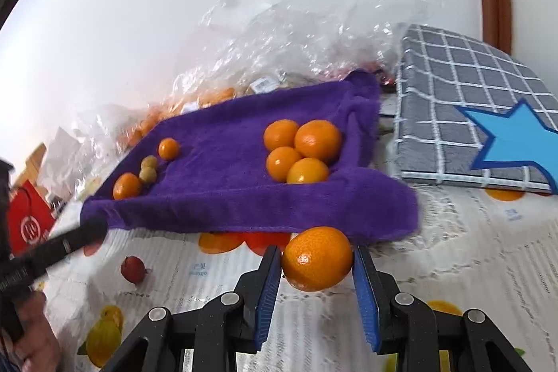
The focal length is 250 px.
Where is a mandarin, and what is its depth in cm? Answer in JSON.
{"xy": [317, 258], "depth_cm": 10.7}
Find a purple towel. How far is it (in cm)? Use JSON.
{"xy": [217, 174], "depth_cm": 25.1}
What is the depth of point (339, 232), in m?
0.12
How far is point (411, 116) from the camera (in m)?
0.23
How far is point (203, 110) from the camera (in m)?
0.34
